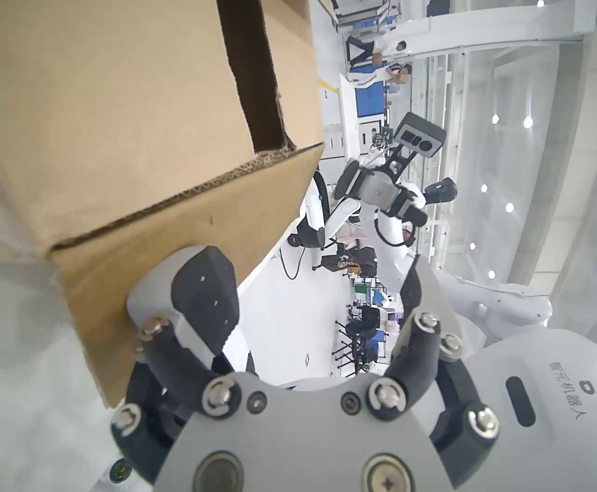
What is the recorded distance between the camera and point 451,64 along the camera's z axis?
6.32 meters

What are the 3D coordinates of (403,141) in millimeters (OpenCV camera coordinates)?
(147, -155, 328)

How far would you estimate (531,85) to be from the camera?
475.4cm

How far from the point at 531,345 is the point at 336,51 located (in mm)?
6104

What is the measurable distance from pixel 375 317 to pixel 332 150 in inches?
138.19

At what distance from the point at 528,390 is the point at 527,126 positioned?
7854 mm

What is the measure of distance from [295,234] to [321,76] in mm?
2929

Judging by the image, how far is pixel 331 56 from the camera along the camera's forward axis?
4.24 meters

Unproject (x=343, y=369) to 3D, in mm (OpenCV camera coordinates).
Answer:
(737, 2375, 4224)

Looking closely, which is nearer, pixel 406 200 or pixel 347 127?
pixel 406 200

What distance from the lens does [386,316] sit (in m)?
5.55

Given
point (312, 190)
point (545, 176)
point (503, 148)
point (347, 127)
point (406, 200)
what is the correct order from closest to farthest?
point (406, 200), point (347, 127), point (312, 190), point (545, 176), point (503, 148)

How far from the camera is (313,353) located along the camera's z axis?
9.843 feet

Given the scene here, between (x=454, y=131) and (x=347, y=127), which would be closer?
(x=347, y=127)

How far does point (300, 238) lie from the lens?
2074 mm

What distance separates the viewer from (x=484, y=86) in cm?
615.2

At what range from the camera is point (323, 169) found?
10.379ft

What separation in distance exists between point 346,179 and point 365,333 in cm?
456.1

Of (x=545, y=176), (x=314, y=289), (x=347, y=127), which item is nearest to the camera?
(x=347, y=127)

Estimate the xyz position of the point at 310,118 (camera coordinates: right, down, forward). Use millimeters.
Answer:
(7, -146, 252)

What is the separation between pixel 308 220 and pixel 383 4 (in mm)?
5535

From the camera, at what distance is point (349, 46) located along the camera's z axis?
232.30 inches

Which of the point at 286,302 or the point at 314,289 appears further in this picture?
the point at 314,289
